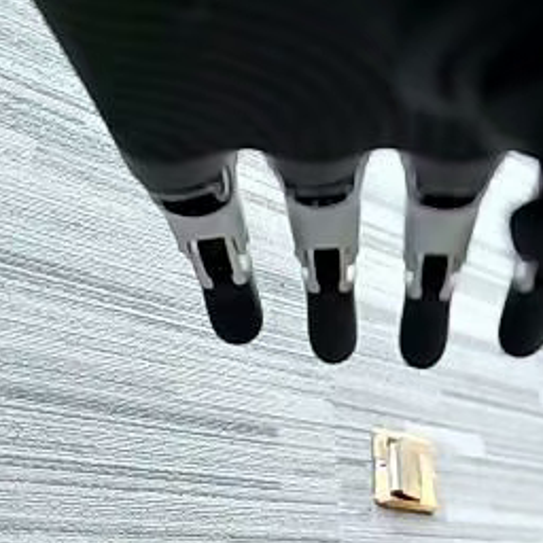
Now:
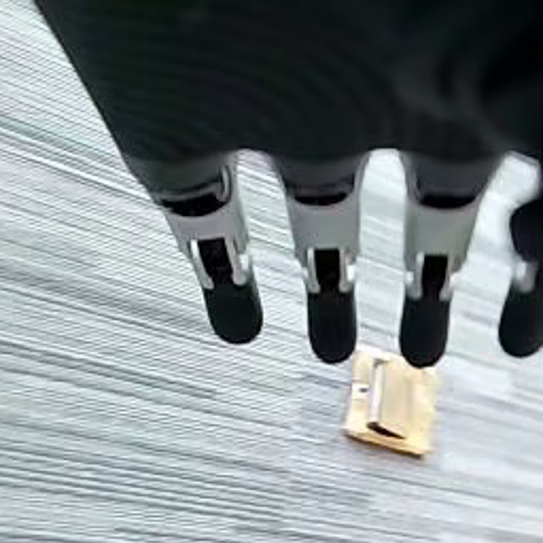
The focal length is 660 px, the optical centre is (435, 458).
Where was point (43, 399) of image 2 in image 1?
[156, 509]
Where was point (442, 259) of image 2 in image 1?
on the gripper
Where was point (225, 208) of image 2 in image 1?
on the gripper
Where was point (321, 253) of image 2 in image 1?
on the gripper
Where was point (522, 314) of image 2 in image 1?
on the gripper
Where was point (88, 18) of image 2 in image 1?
on the gripper
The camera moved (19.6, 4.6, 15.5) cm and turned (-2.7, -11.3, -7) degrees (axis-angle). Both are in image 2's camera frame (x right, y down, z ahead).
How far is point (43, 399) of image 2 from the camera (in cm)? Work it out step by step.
In image 1: (156, 509)
Lens distortion: small
Corrected for the turn = (156, 509) rotated by (2.7, 11.3, 7) degrees = (297, 451)
Parallax in x = 297 - 43 = 254 px
Pixels from centre = 297 - 435 = -138 px
Depth = (focal length × move right - pixels from centre × move ahead) / parallax = (660 × 19.6 - (-138) × 15.5) / 254 = (12936 - (-2139)) / 254 = 15075 / 254 = 59.4 cm
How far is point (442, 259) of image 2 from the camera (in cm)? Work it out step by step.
In image 1: it moves with the camera, so can't triangulate
Depth ≈ 16.0 cm
